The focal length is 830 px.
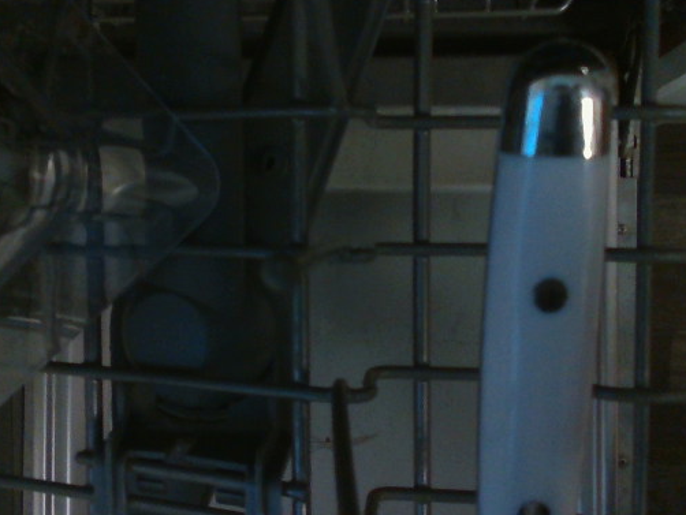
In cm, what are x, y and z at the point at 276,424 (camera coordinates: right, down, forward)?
(-1.7, 4.2, 20.7)

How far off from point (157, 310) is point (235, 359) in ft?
0.073

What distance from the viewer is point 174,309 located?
0.651ft

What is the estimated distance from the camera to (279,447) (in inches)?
7.95

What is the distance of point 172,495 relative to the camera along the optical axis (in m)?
0.208

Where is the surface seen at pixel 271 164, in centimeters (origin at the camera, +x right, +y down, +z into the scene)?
(-1.8, -2.4, 21.0)

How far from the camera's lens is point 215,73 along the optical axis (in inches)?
7.51

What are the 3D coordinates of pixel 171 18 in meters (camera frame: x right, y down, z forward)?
(-0.039, -0.055, 0.189)

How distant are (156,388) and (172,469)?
0.021m

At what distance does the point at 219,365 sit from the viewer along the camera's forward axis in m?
0.200

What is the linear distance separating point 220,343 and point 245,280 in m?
0.016

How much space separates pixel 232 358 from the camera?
0.661 feet

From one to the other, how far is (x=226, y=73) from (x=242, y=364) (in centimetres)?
7.0

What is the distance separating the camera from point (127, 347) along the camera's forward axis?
20.3 cm

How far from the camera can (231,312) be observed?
20.1cm

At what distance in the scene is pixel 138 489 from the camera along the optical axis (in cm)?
20.8

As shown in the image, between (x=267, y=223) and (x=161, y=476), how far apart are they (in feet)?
0.222
